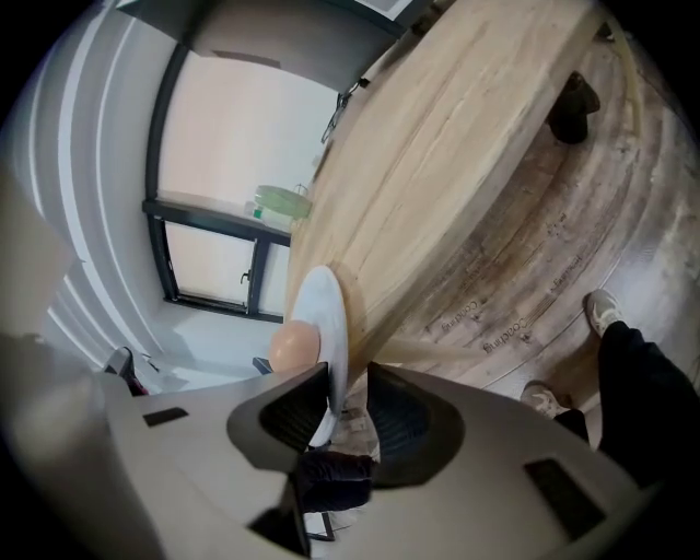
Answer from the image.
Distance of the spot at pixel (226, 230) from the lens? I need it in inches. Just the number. 34.6
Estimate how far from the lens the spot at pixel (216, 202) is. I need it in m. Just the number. 0.811
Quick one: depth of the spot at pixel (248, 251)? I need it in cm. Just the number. 107.0
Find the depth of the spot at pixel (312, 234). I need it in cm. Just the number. 27.6
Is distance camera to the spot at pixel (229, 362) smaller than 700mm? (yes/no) No
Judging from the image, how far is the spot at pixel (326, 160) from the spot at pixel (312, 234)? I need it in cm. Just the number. 23.1
